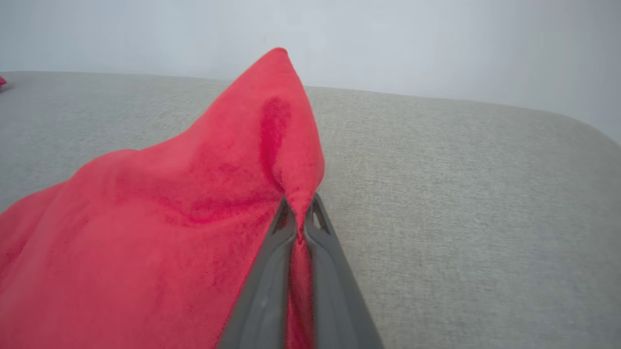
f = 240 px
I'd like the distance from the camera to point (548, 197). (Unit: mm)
187 mm.
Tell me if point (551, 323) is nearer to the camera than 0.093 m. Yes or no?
No.
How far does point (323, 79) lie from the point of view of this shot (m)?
0.466 m.
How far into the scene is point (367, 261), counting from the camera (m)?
0.150 m.
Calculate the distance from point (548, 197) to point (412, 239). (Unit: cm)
13.1 cm.
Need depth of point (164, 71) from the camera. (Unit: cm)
50.2 cm.
